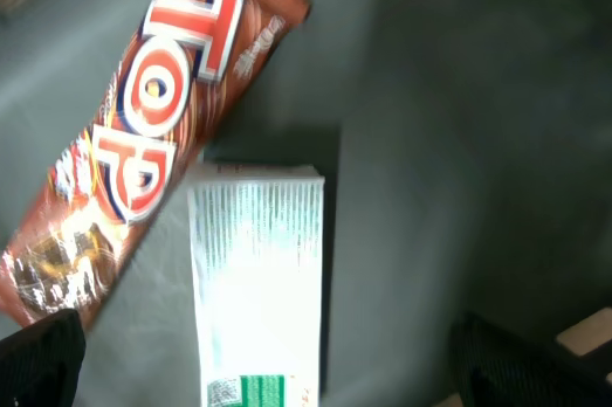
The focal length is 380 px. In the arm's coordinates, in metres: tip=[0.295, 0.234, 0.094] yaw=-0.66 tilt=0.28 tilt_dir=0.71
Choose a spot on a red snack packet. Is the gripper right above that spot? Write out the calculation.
Red snack packet: pixel (212, 28)
Spot straight below the gripper: (251, 242)
Offset right in the image ~ -0.016 m
Offset up in the image ~ 0.085 m
Image right, in the arm's axes = (cos(yaw), sin(yaw)) = (cos(-0.66), sin(-0.66)) = (0.790, -0.613)
Image up, in the arm's axes = (-sin(yaw), cos(yaw)) = (0.613, 0.790)
Move = offset right * image right + offset up * image up = -0.016 * (0.790, -0.613) + 0.085 * (0.613, 0.790) = (0.039, 0.077) m
New position = tip + move = (0.295, 0.234) + (0.039, 0.077) = (0.334, 0.311) m
Distance to move = sqrt(0.039**2 + 0.077**2) = 0.086 m
Lined up (within 0.02 m)? 0.086 >= 0.02, so no
